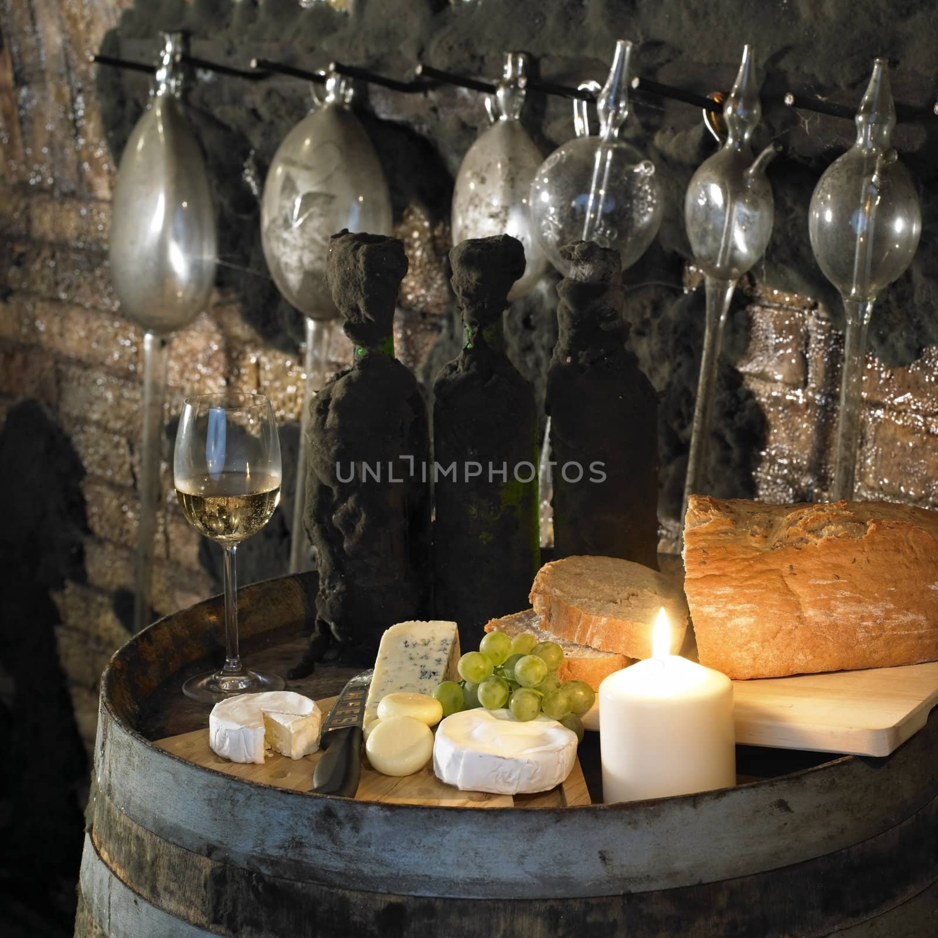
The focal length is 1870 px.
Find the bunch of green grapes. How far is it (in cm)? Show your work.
Location: (516, 681)
Edges: (439, 685), (595, 694)
Size in pixels = sqrt((595 - 439)**2 + (694 - 685)**2) = 156 px
Real size ~ 9.6 cm
Distance from the camera = focal length * real size / size in pixels = 1870 * 9.6 / 156 = 115.1 cm
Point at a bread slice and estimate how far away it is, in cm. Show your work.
Location: (608, 603)
Edges: (531, 588), (687, 618)
Size in pixels = sqrt((687 - 531)**2 + (618 - 588)**2) = 159 px
Real size ~ 10.3 cm
Distance from the camera = focal length * real size / size in pixels = 1870 * 10.3 / 159 = 121.1 cm
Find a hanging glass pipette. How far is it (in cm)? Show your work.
Location: (162, 267)
Edges: (139, 628), (172, 33)
Size in pixels = sqrt((172 - 139)**2 + (628 - 33)**2) = 596 px
Real size ~ 57.5 cm
Distance from the camera = focal length * real size / size in pixels = 1870 * 57.5 / 596 = 180.4 cm
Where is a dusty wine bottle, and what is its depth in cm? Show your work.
Location: (368, 464)
Edges: (364, 663), (371, 235)
Size in pixels = sqrt((371 - 364)**2 + (663 - 235)**2) = 428 px
Real size ~ 29.4 cm
Distance from the camera = focal length * real size / size in pixels = 1870 * 29.4 / 428 = 128.5 cm
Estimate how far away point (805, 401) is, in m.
1.538
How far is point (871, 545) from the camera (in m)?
1.196
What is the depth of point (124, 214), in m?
1.803
